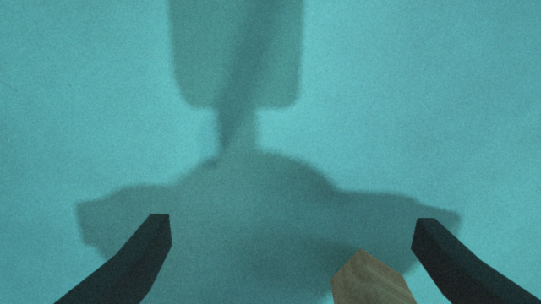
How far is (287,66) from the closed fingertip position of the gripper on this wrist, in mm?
61

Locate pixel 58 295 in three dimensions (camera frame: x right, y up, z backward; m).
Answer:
(-0.105, -0.071, -0.151)

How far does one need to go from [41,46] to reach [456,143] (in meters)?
0.161

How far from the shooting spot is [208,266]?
0.465 ft

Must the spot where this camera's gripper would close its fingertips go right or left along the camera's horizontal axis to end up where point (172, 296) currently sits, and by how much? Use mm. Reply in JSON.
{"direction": "left", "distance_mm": 56}

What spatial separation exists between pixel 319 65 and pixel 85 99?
0.090 meters

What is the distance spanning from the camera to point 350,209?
0.424ft

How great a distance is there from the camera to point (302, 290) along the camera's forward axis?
0.145m

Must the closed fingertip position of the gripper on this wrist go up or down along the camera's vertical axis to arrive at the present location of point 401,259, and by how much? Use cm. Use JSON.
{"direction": "down", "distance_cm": 1.9}

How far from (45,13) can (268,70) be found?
82 millimetres

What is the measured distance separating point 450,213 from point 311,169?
0.062 metres

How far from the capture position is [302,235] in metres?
0.134

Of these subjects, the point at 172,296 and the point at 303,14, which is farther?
the point at 172,296

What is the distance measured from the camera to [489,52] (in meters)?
0.107

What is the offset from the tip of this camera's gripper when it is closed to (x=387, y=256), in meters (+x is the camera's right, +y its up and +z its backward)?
(0.045, -0.018, -0.026)

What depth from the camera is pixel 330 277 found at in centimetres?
14.1

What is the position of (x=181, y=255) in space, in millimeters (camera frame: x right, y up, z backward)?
(-41, -48, -140)

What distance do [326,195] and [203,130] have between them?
5.8cm

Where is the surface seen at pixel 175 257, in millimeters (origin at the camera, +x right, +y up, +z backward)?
(-44, -49, -141)

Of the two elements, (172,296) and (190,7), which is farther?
(172,296)

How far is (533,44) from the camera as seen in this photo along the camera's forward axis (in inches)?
4.15

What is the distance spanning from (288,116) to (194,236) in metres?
0.069

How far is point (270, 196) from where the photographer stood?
129 millimetres

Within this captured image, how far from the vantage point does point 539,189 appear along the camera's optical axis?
0.123 metres
